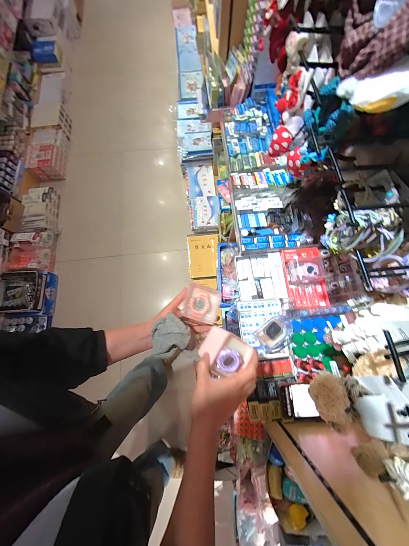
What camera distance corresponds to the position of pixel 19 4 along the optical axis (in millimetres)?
1453

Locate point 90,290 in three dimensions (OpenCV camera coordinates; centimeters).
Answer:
(-74.3, 11.2, 134.7)

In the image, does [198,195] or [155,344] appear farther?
[198,195]

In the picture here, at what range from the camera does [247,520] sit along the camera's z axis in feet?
2.632

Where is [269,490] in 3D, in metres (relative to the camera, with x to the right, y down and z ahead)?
(0.152, 0.506, 0.481)

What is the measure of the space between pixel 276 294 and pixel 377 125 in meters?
0.407

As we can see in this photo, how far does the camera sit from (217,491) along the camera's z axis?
40.80 inches

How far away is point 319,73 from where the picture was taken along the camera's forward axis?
34.3cm

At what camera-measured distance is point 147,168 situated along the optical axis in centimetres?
153.5

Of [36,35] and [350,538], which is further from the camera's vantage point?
[36,35]

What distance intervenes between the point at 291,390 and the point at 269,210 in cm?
49.4

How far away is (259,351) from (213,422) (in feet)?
0.930

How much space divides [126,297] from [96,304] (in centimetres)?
18.8

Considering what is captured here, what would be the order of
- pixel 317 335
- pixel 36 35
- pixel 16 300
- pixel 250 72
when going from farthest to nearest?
pixel 36 35 > pixel 16 300 > pixel 250 72 > pixel 317 335

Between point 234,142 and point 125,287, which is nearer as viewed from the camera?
point 234,142

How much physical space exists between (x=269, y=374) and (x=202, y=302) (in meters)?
0.293

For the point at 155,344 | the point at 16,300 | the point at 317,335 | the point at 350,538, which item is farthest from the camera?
the point at 16,300

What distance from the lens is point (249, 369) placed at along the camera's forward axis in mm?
348

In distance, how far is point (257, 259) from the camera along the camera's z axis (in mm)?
625

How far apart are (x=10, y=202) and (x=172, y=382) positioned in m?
1.410

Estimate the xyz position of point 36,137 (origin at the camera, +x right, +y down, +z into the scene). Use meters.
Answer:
(-1.162, -0.942, 1.434)

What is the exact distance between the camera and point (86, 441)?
26.8 cm

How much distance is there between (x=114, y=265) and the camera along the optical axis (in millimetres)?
1352
